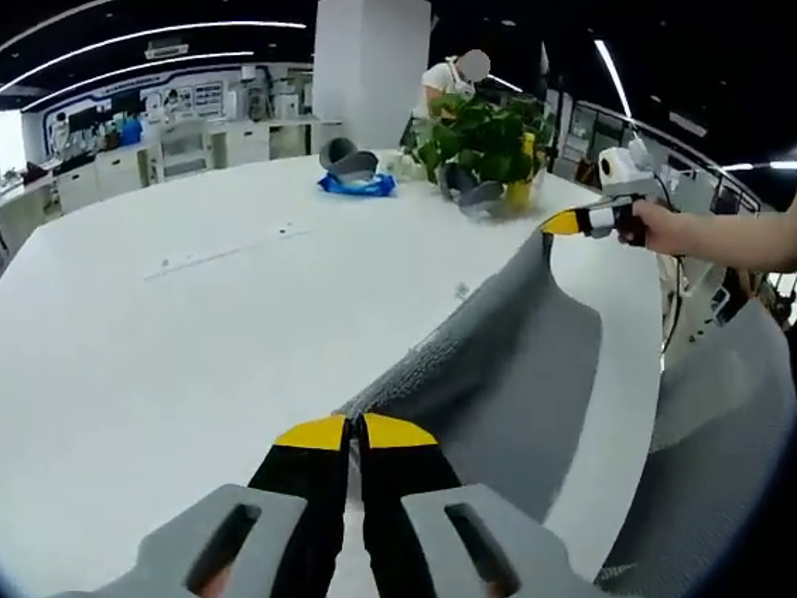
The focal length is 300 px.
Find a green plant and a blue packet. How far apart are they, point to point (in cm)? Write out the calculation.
Green plant: at (478, 133), depth ≈ 60.8 cm
Blue packet: at (380, 185), depth ≈ 66.2 cm
Gap in the image plane ≈ 26.3 cm
Depth gap = 66.2 − 60.8 = 5.4 cm
Straight-line distance = √(gap in the image plane² + depth gap²) = √(26.3² + 5.4²) = 26.8 cm
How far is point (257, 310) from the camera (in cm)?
31.8
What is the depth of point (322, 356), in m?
0.27
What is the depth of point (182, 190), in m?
0.69
